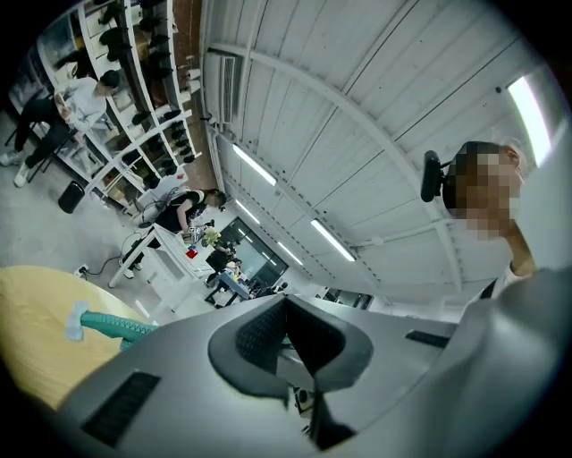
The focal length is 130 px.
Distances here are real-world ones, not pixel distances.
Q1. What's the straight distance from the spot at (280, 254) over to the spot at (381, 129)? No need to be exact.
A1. 510 centimetres

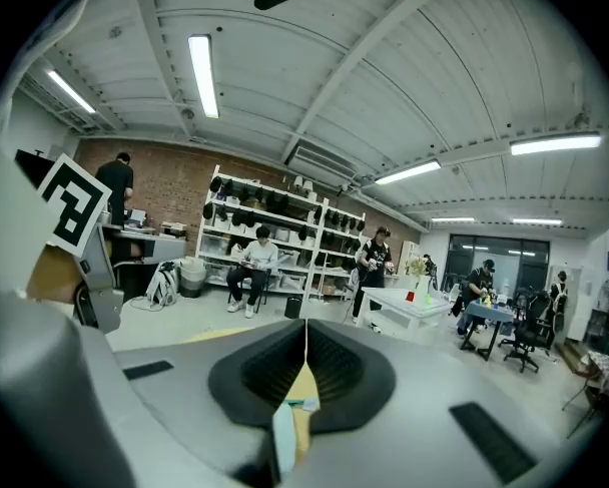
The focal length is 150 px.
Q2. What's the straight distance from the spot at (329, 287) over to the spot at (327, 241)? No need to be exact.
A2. 92 centimetres

